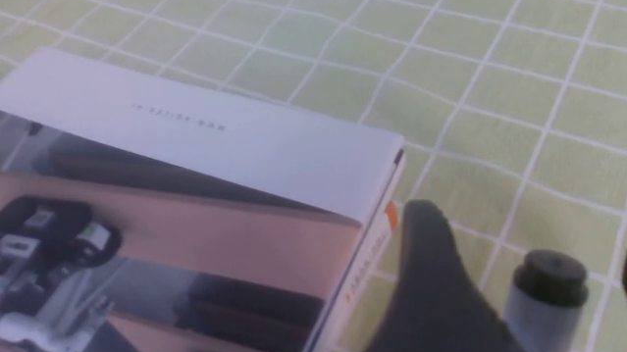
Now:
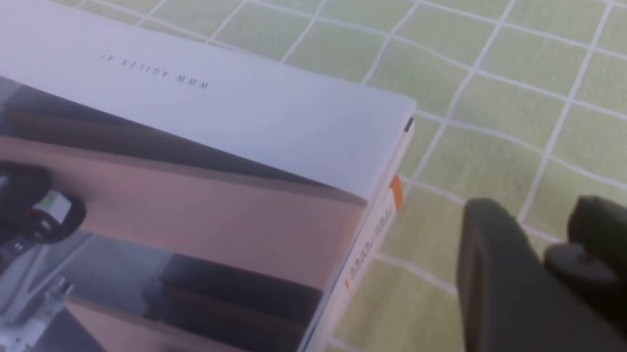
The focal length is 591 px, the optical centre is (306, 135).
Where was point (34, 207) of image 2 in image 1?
[78, 237]
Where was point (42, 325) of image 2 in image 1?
[88, 335]
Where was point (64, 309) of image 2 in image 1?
[106, 322]
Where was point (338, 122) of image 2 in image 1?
[335, 156]
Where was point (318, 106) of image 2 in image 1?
[318, 143]
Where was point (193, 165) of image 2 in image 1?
[212, 197]
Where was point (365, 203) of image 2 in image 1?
[360, 225]
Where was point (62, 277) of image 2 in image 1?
[104, 296]
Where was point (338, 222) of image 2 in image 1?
[336, 242]
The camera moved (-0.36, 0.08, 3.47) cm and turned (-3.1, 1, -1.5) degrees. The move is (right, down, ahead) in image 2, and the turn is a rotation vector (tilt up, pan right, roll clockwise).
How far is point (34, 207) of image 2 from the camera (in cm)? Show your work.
In image 1: (78, 237)
Lens distortion: small
With the camera's turn undone = (78, 237) rotated by (3.1, -1, 1.5) degrees = (66, 199)
Shift in x = 66 - 34 = 32 px
Pixels from centre = 66 - 306 = -240 px
Depth = (focal length * move right - pixels from centre * move ahead) / shift = (591 * (-0.36) - (-240) * 3.47) / 32 = (-212.76 - (-832.8)) / 32 = 620.04 / 32 = 19.4 cm
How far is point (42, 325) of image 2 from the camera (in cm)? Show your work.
In image 1: (88, 335)
Lens distortion: small
With the camera's turn undone = (88, 335) rotated by (3.1, -1, 1.5) degrees = (75, 295)
Shift in x = 75 - 42 = 33 px
Pixels from centre = 75 - 306 = -231 px
Depth = (focal length * move right - pixels from centre * move ahead) / shift = (591 * (-0.36) - (-231) * 3.47) / 33 = (-212.76 - (-801.57)) / 33 = 588.81 / 33 = 17.8 cm
